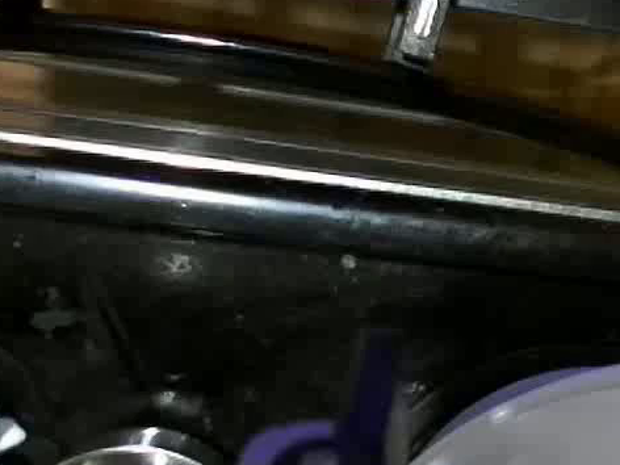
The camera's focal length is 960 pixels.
distance from camera to the spot at (276,428) (centimeters)? Digits only.

43.9

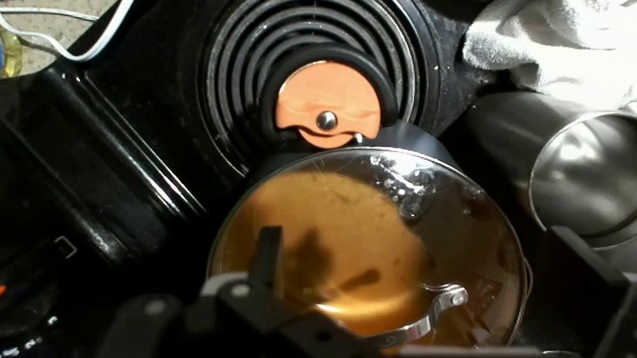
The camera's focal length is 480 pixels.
distance from camera to the spot at (156,325) (centimeters)? Digits only.

10.1

